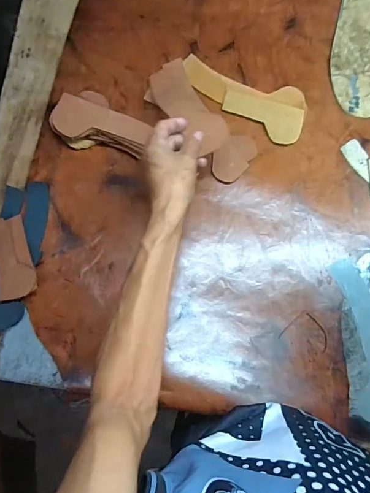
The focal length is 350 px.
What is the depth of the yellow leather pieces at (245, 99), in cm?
55.8
